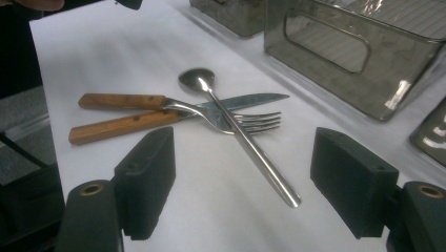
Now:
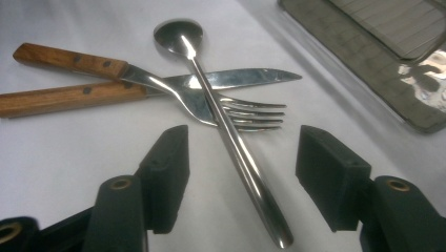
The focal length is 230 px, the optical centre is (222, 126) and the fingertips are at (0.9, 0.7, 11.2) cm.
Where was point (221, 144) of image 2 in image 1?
[238, 146]
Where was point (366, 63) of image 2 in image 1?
[333, 82]
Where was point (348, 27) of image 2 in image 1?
[317, 61]
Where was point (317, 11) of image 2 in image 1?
[293, 53]
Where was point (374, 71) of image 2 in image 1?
[339, 86]
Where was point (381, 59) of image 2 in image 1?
[342, 77]
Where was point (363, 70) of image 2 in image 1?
[332, 87]
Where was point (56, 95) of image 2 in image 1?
[114, 123]
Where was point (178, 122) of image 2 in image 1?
[204, 135]
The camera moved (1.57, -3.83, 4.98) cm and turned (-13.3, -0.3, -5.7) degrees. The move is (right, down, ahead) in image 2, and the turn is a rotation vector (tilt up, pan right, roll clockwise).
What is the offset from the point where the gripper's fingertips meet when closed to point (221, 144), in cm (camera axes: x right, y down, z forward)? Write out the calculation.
Match in image 1: (238, 146)
Lens distortion: small
With the camera's turn undone = (238, 146) rotated by (13.3, 0.3, 5.7) degrees = (240, 94)
Parallax in y = 94 - 144 = -50 px
Pixels from centre = 94 - 126 = -32 px
Depth = (focal length * move down - pixels from centre * move ahead) / parallax = (230 * (-3.83) - (-32) * 4.98) / (-50) = (-880.9 - (-159.36)) / (-50) = -721.54 / (-50) = 14.4 cm
Right of the camera = (x - centre x) * depth / focal length = (221 - 222) * 14.4 / 230 = -0.1 cm
Down from the camera = (y - centre y) * depth / focal length = (144 - 126) * 14.4 / 230 = 1.1 cm
Offset = (right, down, depth) - fingertips = (-0.1, 1.1, 14.4) - (0.9, 0.7, 11.2) = (-1.0, 0.4, 3.2) cm
Between the fingers? no
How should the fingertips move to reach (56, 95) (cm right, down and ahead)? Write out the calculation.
Match in image 1: (114, 123)
Lens distortion: small
With the camera's turn undone = (114, 123) rotated by (13.3, 0.3, 5.7) degrees = (115, 57)
Parallax in x = 115 - 56 = 59 px
Pixels from centre = 115 - 222 = -107 px
Depth = (focal length * move right - pixels from centre * move ahead) / parallax = (230 * 1.57 - (-107) * 4.98) / 59 = (361.1 - (-532.86)) / 59 = 893.96 / 59 = 15.2 cm
Right of the camera = (x - centre x) * depth / focal length = (56 - 222) * 15.2 / 230 = -11.0 cm
Down from the camera = (y - centre y) * depth / focal length = (95 - 126) * 15.2 / 230 = -2.0 cm
Offset = (right, down, depth) - fingertips = (-11.0, -2.0, 15.2) - (0.9, 0.7, 11.2) = (-11.9, -2.7, 4.0) cm
Between the fingers? no
